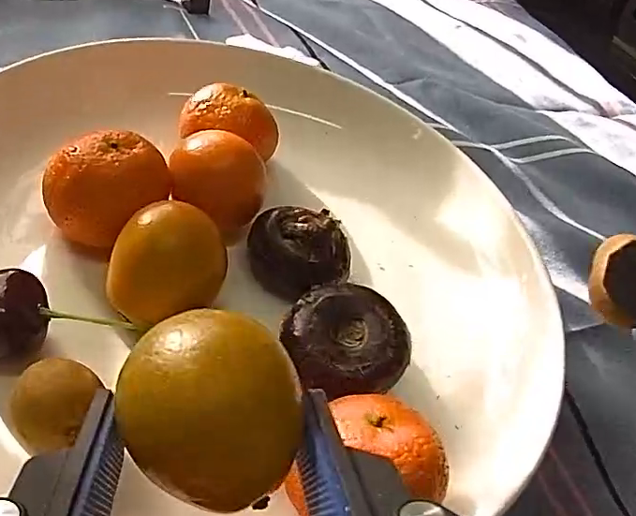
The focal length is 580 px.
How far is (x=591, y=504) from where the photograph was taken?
0.199 metres

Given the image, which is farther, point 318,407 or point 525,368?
point 525,368

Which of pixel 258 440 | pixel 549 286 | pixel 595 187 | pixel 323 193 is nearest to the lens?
pixel 258 440

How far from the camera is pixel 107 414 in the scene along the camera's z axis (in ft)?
0.339

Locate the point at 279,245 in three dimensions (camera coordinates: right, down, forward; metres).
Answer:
(-0.014, -0.004, 0.207)

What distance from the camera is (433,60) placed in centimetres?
46.3

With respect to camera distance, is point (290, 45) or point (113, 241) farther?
point (290, 45)

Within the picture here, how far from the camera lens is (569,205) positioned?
0.355m

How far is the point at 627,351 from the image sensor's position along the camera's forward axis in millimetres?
266

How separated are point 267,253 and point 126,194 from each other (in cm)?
5.4

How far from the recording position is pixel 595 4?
1.178m

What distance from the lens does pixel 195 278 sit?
0.175m

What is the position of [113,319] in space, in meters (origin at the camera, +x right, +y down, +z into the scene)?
(-0.068, 0.021, 0.183)

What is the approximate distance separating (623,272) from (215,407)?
108 millimetres

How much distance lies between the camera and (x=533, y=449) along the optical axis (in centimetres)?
16.5

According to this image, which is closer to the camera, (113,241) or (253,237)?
(113,241)

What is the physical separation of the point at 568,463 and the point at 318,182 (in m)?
0.168

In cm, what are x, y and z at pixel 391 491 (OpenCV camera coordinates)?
(1.3, 3.8, 9.0)

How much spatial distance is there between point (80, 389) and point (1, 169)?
0.118 m

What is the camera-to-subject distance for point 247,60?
0.938ft

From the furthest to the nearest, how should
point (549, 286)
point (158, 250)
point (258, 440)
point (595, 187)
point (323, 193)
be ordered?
point (595, 187) → point (323, 193) → point (549, 286) → point (158, 250) → point (258, 440)

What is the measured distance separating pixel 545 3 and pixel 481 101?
3.319 feet

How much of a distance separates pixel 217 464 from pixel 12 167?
16.8 centimetres
